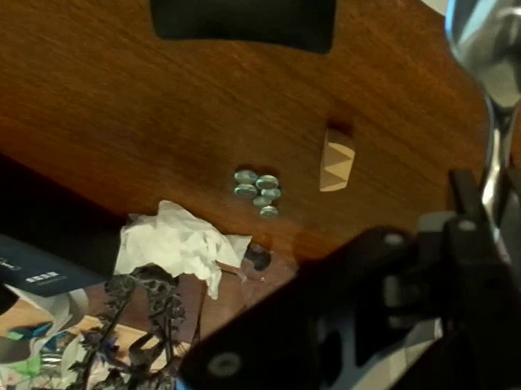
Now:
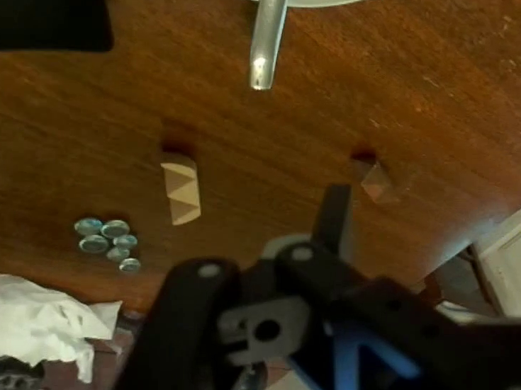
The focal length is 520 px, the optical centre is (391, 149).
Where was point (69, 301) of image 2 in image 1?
[212, 231]
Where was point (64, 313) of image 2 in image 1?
[205, 240]
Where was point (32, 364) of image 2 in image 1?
[174, 275]
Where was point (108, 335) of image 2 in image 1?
[237, 264]
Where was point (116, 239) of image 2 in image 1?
[265, 190]
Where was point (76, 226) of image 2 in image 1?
[236, 175]
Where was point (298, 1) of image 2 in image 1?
hidden
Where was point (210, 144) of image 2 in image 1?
[369, 127]
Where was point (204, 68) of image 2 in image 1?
[388, 65]
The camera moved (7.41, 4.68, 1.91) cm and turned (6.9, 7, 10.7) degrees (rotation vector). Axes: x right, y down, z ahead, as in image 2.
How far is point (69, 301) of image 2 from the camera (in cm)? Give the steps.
Match in image 1: (212, 231)
Lens distortion: small
Without the rotation = (212, 231) rotated by (-6.9, -7, -10.7) degrees = (157, 344)
Shift in x = 157 - 69 = 88 px
Pixels from centre = 157 - 391 = -234 px
Depth = (focal length × move right - pixels from centre × move ahead) / shift = (520 × 7.41 - (-234) × 1.91) / 88 = (3853.2 - (-446.94)) / 88 = 4300.14 / 88 = 48.9 cm
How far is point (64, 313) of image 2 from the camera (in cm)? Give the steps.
Match in image 1: (205, 240)
Lens distortion: small
Without the rotation = (205, 240) rotated by (-6.9, -7, -10.7) degrees = (151, 355)
Shift in x = 151 - 64 = 87 px
Pixels from centre = 151 - 391 = -240 px
Depth = (focal length × move right - pixels from centre × move ahead) / shift = (520 × 7.41 - (-240) × 1.91) / 87 = (3853.2 - (-458.4)) / 87 = 4311.6 / 87 = 49.6 cm
